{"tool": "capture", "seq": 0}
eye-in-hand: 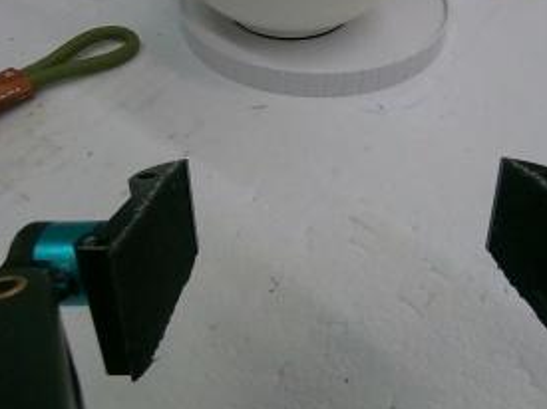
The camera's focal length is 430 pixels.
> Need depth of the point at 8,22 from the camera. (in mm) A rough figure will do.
281 mm
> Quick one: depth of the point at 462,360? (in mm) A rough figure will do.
142 mm
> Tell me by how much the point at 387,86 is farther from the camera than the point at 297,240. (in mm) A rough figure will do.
58 mm
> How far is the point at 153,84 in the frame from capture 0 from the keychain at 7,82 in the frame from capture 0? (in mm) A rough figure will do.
69 mm
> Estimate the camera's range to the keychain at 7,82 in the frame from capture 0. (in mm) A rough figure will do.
224 mm
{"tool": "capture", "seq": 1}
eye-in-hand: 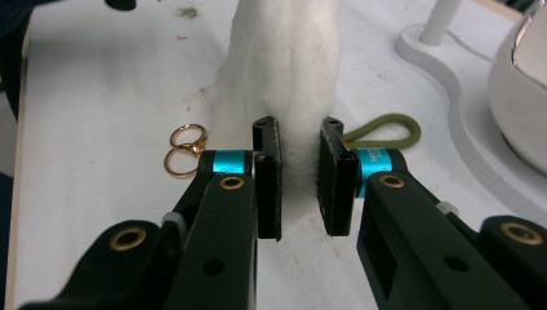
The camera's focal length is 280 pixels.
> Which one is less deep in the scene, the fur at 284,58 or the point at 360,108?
The fur at 284,58
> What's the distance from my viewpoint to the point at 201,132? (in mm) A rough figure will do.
217 mm
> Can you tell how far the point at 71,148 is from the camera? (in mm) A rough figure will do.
205 mm
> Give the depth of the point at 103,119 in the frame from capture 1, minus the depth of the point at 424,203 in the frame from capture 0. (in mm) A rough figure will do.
40 mm
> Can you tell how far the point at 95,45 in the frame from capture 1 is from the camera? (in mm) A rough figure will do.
286 mm
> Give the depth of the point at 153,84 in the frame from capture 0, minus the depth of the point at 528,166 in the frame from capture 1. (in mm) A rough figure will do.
57 mm
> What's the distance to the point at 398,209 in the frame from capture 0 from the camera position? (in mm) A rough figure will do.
182 mm
